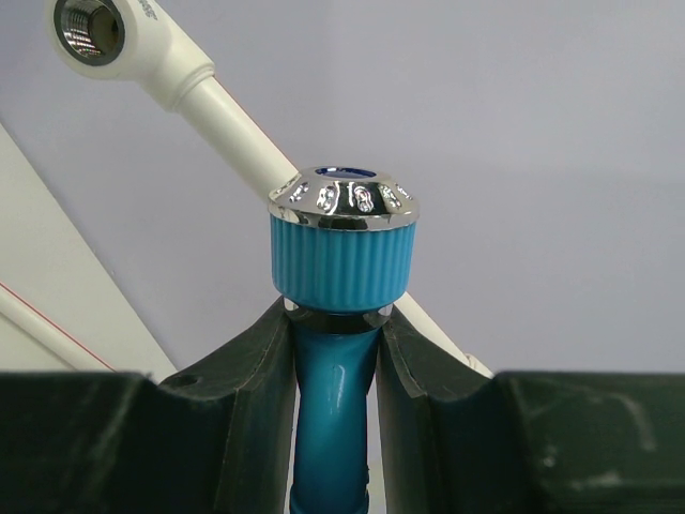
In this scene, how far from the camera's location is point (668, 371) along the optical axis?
17.87 inches

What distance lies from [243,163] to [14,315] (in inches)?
17.16

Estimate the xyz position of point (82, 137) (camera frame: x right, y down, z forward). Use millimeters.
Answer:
(-404, -184, 642)

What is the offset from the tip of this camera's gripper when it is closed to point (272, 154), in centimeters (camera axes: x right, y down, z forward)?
(-3.3, -6.9, 6.1)

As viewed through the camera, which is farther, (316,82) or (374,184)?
(316,82)

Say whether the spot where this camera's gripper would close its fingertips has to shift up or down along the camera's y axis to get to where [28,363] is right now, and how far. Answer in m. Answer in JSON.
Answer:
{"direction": "down", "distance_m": 0.098}

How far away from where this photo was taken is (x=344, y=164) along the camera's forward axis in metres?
0.536

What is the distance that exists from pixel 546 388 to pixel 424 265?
0.491 meters

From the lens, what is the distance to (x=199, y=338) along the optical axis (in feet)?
2.007

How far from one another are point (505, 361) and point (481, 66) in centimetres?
34.8

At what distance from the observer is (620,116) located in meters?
0.447

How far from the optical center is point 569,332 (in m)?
0.478

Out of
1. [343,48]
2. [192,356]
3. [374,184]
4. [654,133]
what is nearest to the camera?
[374,184]

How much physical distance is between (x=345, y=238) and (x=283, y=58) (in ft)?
1.738

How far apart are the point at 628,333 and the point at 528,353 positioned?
0.355ft

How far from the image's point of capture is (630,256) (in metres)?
0.455

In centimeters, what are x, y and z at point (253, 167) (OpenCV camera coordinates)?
(-4.4, -4.3, 20.5)

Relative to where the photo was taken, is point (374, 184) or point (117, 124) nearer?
point (374, 184)

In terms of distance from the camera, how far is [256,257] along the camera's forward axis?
1.900 ft

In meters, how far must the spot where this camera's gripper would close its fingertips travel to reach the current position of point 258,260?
0.445

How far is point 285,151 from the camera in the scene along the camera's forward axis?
0.556 metres

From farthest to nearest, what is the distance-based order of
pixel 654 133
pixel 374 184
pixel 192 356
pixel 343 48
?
pixel 192 356
pixel 343 48
pixel 654 133
pixel 374 184

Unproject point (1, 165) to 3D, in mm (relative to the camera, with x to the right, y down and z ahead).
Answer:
(-509, -135, 616)

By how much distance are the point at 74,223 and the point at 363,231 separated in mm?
712

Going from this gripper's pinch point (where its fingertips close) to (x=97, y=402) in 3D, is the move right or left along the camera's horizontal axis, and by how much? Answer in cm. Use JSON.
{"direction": "left", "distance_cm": 1.9}

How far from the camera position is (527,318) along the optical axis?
490mm

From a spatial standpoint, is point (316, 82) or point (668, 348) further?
point (316, 82)
